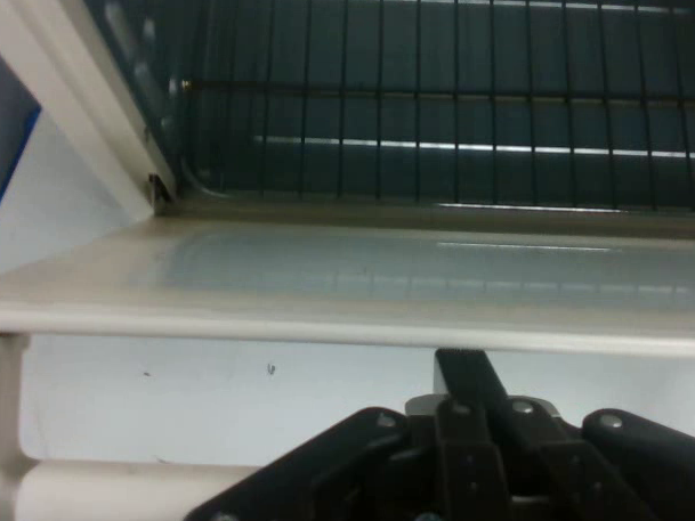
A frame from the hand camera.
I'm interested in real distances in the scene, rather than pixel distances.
### Measure how far the spot at pixel <568, 82> and the spot at pixel <298, 66> are from each other. Roughly is fine.
~7 inches.

### Measure how far the spot at pixel <228, 108> and the spot at pixel <467, 514> are from each other. Roughly is fine.
~14 inches.

### Measure how far the spot at pixel <516, 388> and the spot at pixel <348, 365> are from each other. Roughly is fine.
~4 inches.

### Does the spot at pixel <298, 66> fall at a range of less than 10 inches from the camera? Answer yes or no.
No.

### how far away is the spot at pixel <348, 365> from the camera in this shot
Roughly is fine.
~16 inches.

### Check if the spot at pixel <162, 130> is closer to camera than the spot at pixel <467, 514>. Answer yes or no.
No.

### Could you estimate how far the spot at pixel <228, 108> is from the camera? Roughly is fine.
~17 inches.

